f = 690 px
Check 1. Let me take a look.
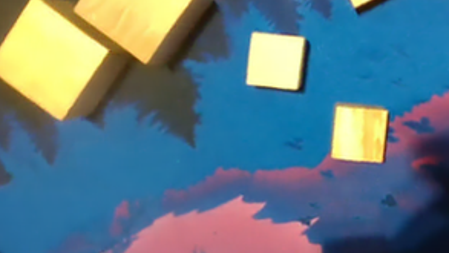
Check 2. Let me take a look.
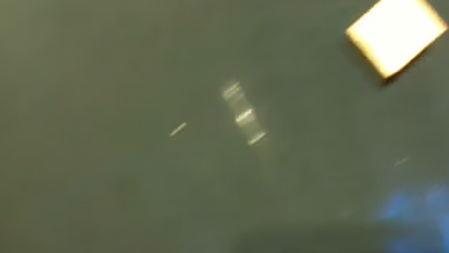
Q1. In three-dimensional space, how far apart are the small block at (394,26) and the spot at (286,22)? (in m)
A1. 0.058 metres

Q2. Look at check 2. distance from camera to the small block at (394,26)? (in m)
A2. 0.320 metres

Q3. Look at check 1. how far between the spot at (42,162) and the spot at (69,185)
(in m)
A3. 0.022 metres

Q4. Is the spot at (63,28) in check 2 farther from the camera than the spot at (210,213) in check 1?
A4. No

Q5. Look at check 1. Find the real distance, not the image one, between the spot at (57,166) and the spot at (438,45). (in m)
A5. 0.246 metres

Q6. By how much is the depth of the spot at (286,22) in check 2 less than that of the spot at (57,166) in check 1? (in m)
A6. 0.094 metres

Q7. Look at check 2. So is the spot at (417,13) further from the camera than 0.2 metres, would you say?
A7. Yes

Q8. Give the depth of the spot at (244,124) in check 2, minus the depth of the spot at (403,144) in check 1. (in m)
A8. -0.060 metres

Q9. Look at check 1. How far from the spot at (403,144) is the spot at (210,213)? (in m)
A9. 0.127 metres

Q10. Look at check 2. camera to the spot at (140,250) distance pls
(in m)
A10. 0.346 metres

